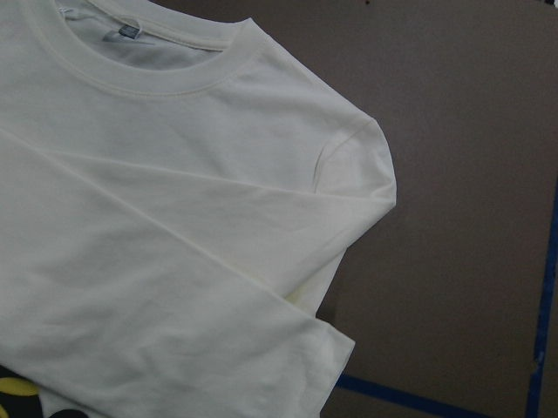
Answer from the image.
range to the spot at pixel (344,167) (millimetres):
328
depth excess of the spot at pixel (296,93) over the spot at pixel (175,343) (millimetres):
56
depth to the spot at pixel (412,168) (millimetres):
337
the spot at pixel (290,266) depth (millimetres):
304
sensor-to-spot at pixel (519,284) distance (millimetres):
328
spatial distance the spot at pixel (519,284) to the spot at pixel (290,266) (millimetres):
189
depth reading for the spot at pixel (285,358) (millimetres):
289
